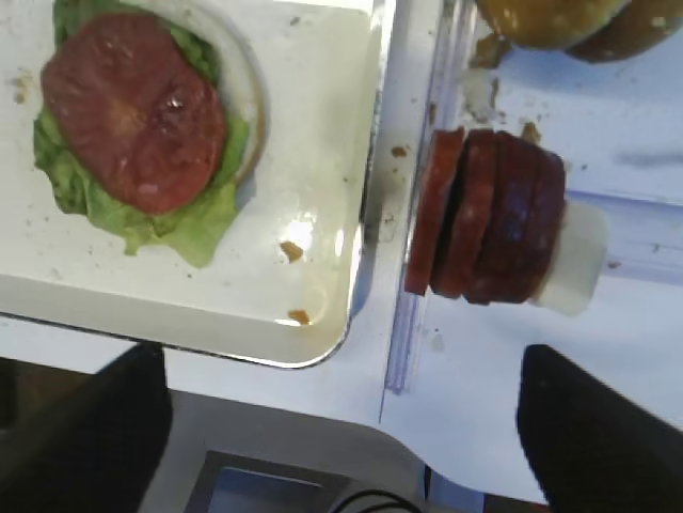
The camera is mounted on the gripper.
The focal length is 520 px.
How do I get my jaws over to the red round slice at (x=141, y=120)? Need all three directions. Tell me briefly. Should be 8.1 centimetres left, 4.2 centimetres up and 11.6 centimetres forward.
